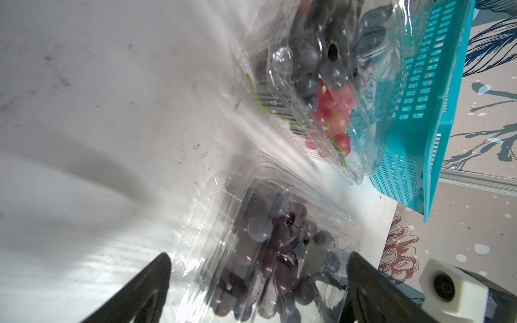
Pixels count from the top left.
- Work out how far the gripper fingertips are from the teal basket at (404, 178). A rough figure will do. Spell it out.
- Thirty centimetres.
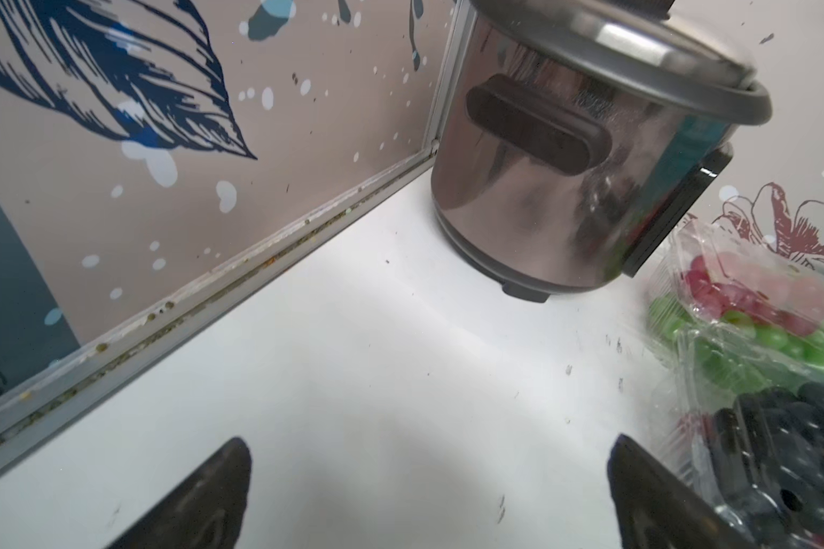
- Work out how far the gripper fingertips are from the lid at (612, 32). A rough figure will do. Spell it out.
- Twenty centimetres.
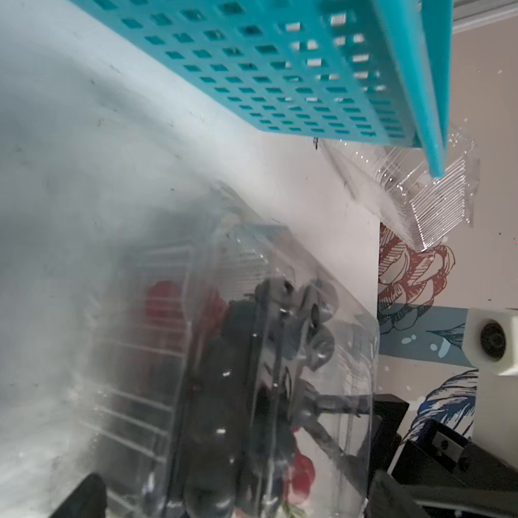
- Work out how far the gripper fingertips are from the container at (420, 202). A rough figure will do. Spell it out.
- Twenty-seven centimetres.
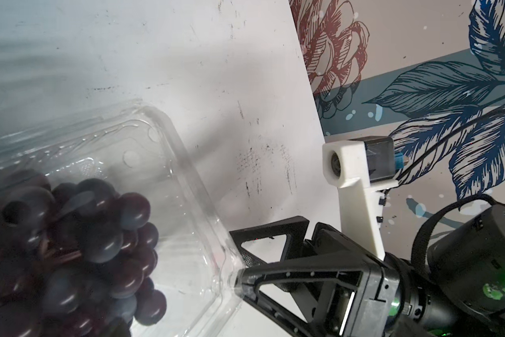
- Work out how far the gripper fingertips are from the container at (123, 148). A rough figure will do. Spell it out.
- Sixteen centimetres.
